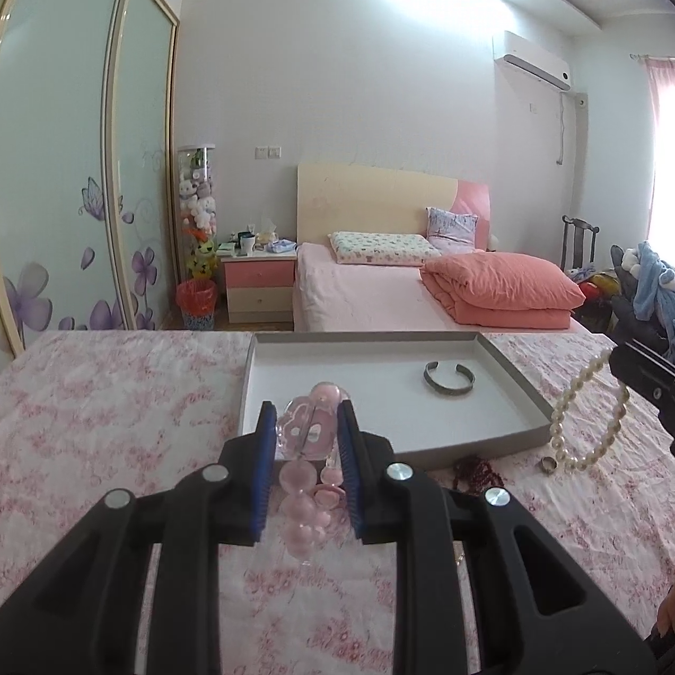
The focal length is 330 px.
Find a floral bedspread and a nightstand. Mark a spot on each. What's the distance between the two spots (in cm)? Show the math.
Floral bedspread: at (89, 415), depth: about 29.8 cm
Nightstand: at (260, 281), depth: about 200.0 cm
Difference across the image: about 41.1 cm
Depth difference = 200.0 - 29.8 = 170.2 cm
Total distance = sqrt(difference across the image^2 + depth difference^2) = sqrt(41.1^2 + 170.2^2) = 175.1 cm
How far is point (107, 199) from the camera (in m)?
1.205
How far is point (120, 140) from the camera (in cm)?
119.8
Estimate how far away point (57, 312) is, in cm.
92.4
